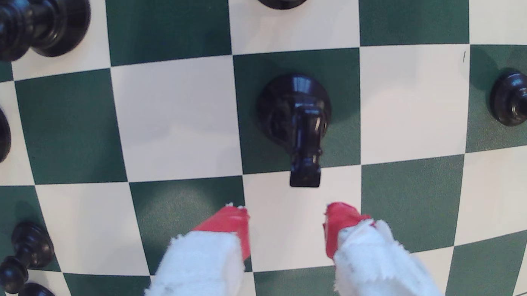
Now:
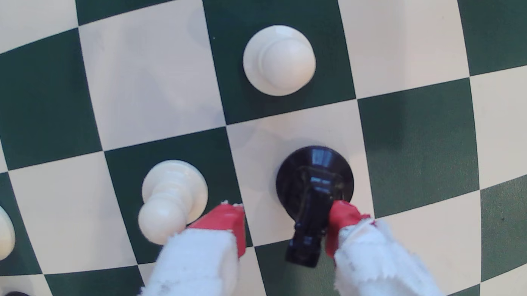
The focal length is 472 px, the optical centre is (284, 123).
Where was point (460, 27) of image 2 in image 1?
out of view
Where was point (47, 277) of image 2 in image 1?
out of view
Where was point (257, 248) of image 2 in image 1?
out of view
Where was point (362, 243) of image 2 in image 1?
on the gripper
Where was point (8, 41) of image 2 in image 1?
out of view
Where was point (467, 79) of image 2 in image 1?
out of view
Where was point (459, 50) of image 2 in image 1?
out of view
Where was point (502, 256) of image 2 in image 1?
out of view
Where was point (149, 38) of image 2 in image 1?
out of view
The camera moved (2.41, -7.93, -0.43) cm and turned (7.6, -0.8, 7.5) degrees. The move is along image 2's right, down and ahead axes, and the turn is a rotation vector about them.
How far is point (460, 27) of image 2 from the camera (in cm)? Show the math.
In image 1: out of view, so can't triangulate
Estimated depth ≈ 13.1 cm
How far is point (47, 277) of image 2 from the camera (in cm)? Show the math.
In image 1: out of view, so can't triangulate
Estimated depth ≈ 13.1 cm
